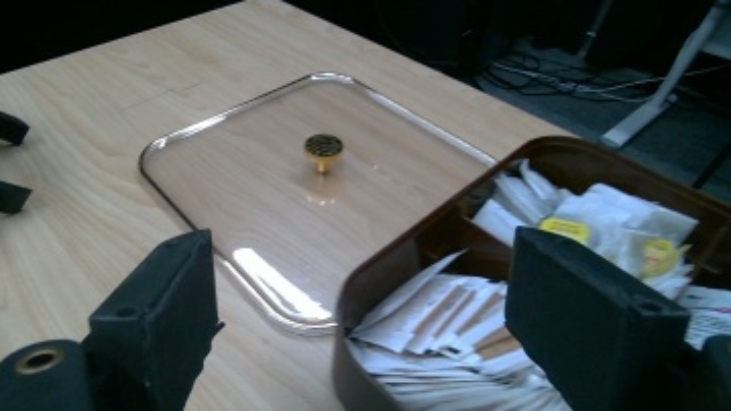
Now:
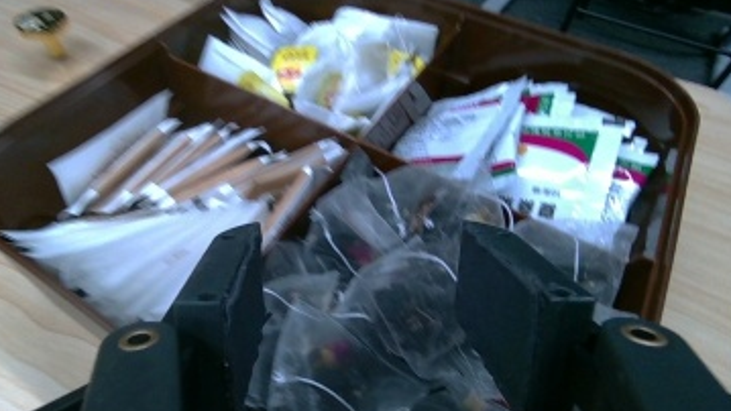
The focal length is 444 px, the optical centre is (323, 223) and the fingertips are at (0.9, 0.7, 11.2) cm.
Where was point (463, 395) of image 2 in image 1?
out of view
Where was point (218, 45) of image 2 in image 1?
[495, 207]
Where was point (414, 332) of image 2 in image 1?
out of view
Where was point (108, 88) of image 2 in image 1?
[418, 240]
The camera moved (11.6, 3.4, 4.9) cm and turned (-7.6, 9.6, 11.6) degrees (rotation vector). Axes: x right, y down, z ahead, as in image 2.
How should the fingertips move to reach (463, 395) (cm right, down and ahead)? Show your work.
In image 1: out of view, so can't triangulate
Depth: about 14.4 cm
Right of the camera = (x - centre x) * depth / focal length = (463 - 323) * 14.4 / 444 = 4.5 cm
Down from the camera = (y - centre y) * depth / focal length = (395 - 223) * 14.4 / 444 = 5.6 cm
From the fingertips = (right, down, depth) - fingertips = (4.5, 5.6, 14.4) - (0.9, 0.7, 11.2) = (3.6, 4.9, 3.2) cm
Between the fingers? no
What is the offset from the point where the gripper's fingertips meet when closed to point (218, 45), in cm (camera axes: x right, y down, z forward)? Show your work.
In image 1: (495, 207)
Lens distortion: small
Without the rotation = (495, 207) rotated by (7.6, -9.6, -11.6) degrees = (404, 124)
Disparity in x = 404 - 218 = 186 px
Pixels from centre = 404 - 323 = 81 px
Depth = (focal length * move right - pixels from centre * move ahead) / disparity = (444 * 11.6 - 81 * 4.9) / 186 = (5150.4 - 396.9) / 186 = 4753.5 / 186 = 25.6 cm
Right of the camera = (x - centre x) * depth / focal length = (218 - 323) * 25.6 / 444 = -6.1 cm
Down from the camera = (y - centre y) * depth / focal length = (45 - 223) * 25.6 / 444 = -10.3 cm
From the fingertips = (right, down, depth) - fingertips = (-6.1, -10.3, 25.6) - (0.9, 0.7, 11.2) = (-7.0, -11.0, 14.4) cm
Between the fingers? no
